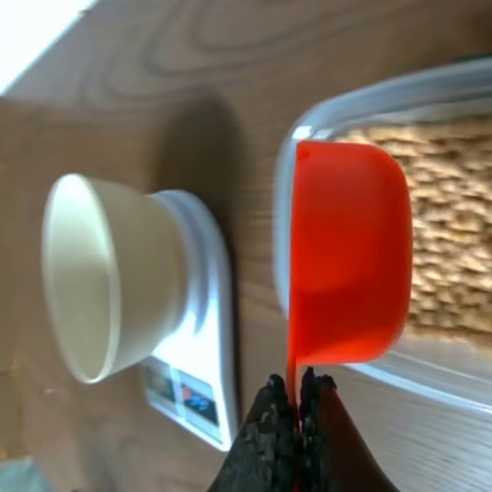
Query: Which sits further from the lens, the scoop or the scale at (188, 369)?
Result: scale
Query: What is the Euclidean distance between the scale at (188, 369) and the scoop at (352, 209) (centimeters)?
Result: 34.5
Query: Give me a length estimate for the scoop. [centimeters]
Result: 5.0
